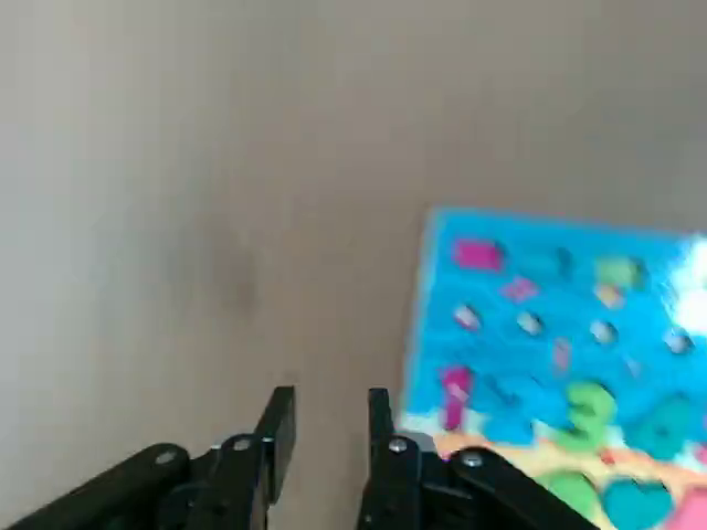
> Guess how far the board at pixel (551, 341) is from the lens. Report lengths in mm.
About 229 millimeters.
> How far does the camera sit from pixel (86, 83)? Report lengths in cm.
About 20.8 centimeters.
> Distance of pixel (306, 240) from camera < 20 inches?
Yes.
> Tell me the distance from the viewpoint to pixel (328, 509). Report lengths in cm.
About 25.7 centimeters.
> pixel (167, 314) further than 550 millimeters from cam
No.
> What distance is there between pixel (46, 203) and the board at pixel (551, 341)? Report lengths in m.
About 0.276 meters.
